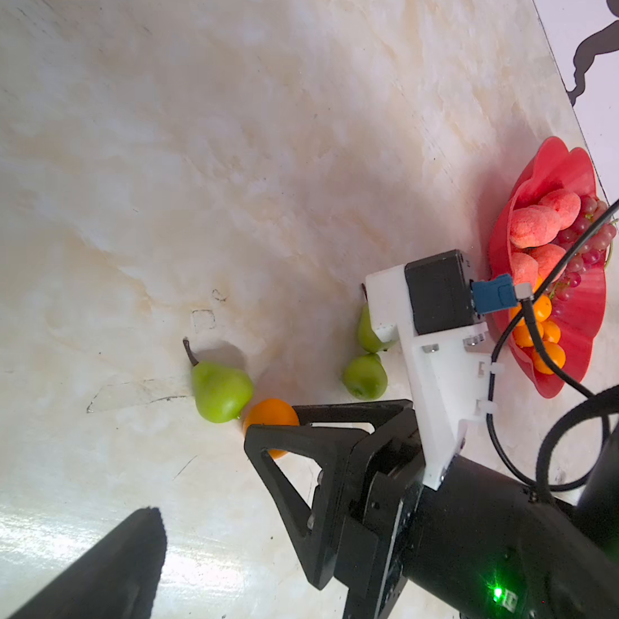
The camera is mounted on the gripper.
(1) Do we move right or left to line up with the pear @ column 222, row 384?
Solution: The answer is left.
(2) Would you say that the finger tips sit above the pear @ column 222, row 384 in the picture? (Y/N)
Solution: N.
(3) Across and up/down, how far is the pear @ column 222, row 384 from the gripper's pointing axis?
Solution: It's 5.9 centimeters to the left and 3.2 centimeters down.
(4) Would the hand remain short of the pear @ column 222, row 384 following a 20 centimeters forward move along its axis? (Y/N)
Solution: N.
